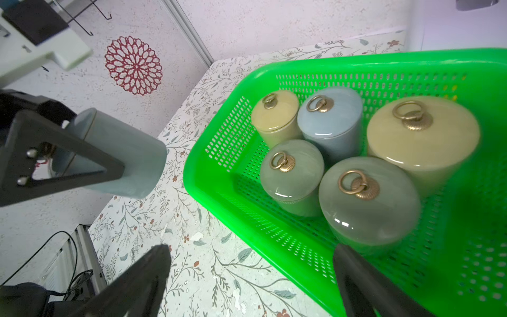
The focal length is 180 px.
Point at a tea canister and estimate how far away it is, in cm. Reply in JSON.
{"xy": [293, 163], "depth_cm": 21.0}
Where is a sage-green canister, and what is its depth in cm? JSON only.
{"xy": [368, 196], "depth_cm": 15.4}
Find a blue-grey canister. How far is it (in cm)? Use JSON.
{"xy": [330, 115], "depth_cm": 22.2}
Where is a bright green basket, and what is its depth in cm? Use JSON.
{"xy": [446, 265], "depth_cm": 17.7}
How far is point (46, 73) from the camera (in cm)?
46.8
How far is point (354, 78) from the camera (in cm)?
25.5
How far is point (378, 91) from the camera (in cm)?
24.7
